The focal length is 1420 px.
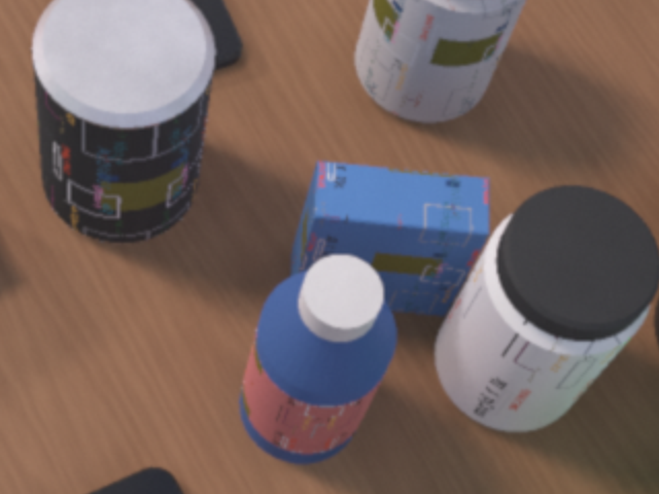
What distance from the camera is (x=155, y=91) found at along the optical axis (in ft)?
1.86

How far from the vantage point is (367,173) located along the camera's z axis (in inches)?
23.45

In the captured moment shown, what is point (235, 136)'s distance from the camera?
27.26 inches

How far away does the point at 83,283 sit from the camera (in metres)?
0.65

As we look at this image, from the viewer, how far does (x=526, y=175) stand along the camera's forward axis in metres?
0.71

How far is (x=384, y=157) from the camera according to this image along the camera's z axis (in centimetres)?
70.0

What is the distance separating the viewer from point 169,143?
58.5cm

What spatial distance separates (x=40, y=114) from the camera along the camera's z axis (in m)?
0.59

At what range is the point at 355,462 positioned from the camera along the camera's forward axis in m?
0.63
